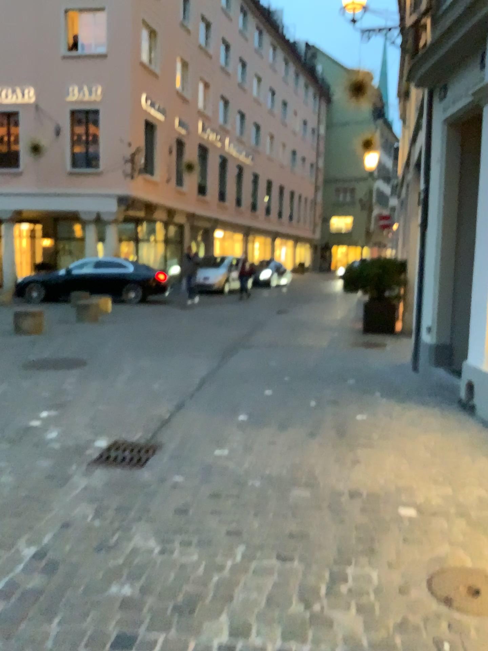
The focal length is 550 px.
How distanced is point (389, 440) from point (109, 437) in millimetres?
2072

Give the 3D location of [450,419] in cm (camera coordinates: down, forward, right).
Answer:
(84, 453, 172)

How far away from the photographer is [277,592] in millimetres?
2133

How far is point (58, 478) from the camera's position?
3291mm

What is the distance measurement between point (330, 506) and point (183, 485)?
871 millimetres

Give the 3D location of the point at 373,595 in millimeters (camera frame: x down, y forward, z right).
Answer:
(1075, 2125, 508)

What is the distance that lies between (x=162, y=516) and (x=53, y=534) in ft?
1.76

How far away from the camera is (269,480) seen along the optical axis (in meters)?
3.28

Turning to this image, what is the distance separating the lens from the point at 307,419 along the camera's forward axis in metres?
4.55

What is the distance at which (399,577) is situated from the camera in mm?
2252

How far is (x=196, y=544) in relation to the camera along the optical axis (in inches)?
100.0

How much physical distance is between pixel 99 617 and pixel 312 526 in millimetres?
1133

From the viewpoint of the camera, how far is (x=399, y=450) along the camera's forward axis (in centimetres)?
380

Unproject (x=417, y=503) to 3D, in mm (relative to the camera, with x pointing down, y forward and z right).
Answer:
(1001, 2957, 941)

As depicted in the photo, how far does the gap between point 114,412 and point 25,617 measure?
2.76 m

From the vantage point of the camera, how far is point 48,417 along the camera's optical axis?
447cm

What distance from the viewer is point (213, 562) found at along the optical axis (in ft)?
7.79
